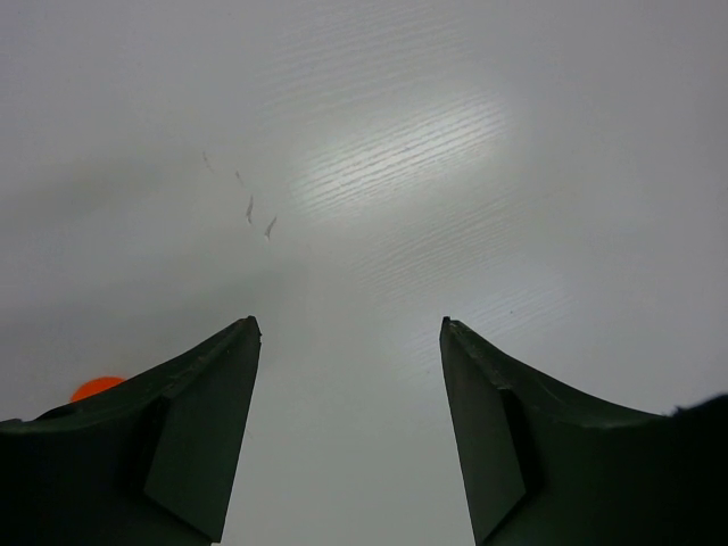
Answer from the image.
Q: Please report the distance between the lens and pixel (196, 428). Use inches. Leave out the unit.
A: 3.8
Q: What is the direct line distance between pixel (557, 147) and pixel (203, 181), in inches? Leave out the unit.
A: 10.2
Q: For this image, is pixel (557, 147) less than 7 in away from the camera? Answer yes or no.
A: no
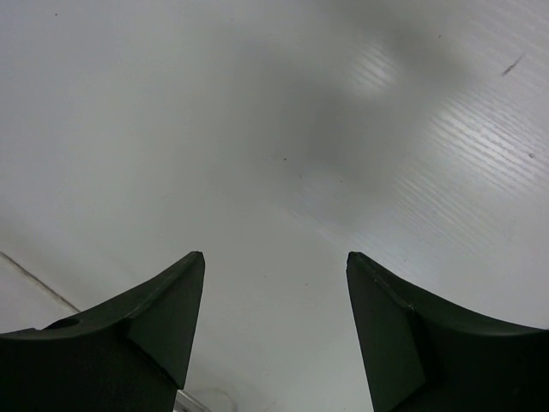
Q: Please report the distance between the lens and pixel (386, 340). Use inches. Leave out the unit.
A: 3.8
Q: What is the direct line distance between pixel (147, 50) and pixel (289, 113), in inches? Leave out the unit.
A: 5.0
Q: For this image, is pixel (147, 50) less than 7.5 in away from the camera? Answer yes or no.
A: no
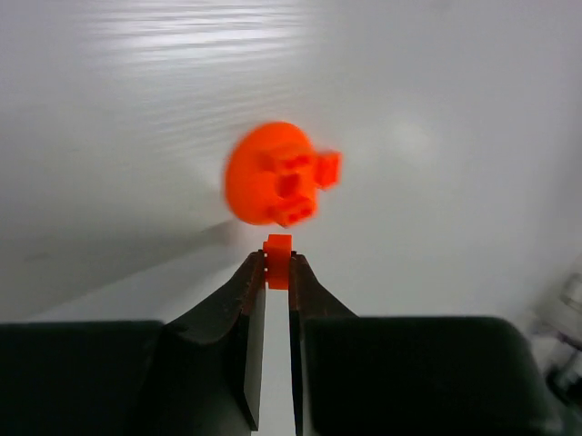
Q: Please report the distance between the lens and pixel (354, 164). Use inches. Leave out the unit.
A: 7.4
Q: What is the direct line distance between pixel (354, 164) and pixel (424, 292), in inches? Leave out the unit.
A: 6.5
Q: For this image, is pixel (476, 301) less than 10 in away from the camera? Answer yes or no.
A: no
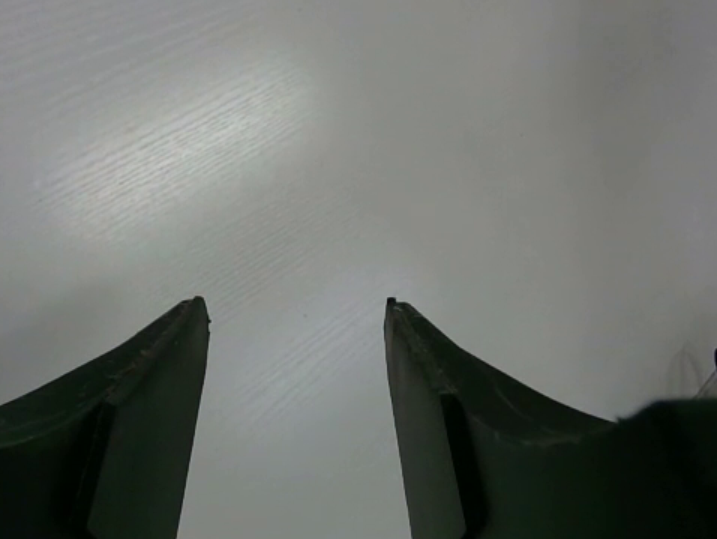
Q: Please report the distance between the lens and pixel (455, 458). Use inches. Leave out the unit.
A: 3.1
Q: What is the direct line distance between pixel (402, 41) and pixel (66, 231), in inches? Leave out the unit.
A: 9.9
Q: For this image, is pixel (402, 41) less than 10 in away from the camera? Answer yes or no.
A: no
